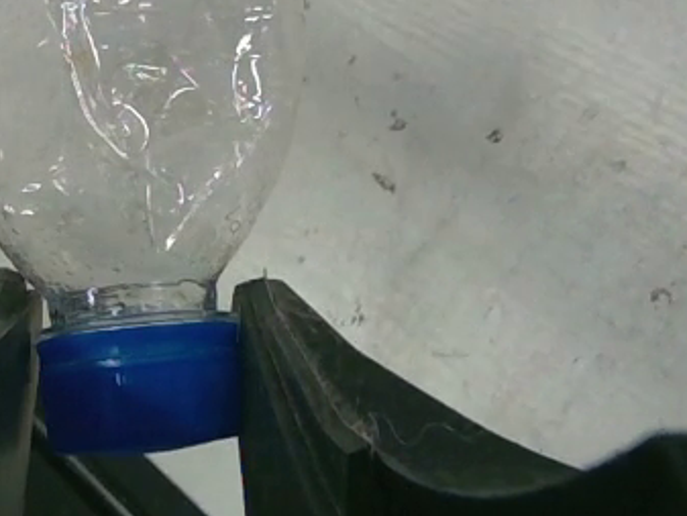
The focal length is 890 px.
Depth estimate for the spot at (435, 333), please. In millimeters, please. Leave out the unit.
352
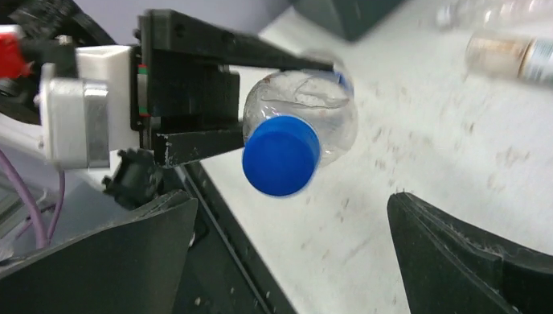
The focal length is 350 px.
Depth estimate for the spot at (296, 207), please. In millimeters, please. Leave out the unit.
541
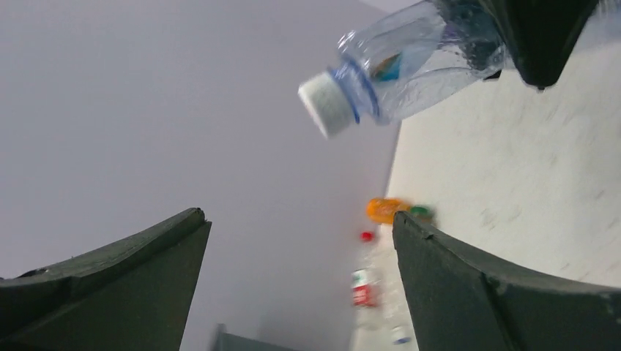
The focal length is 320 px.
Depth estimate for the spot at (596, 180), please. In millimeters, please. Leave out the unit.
371
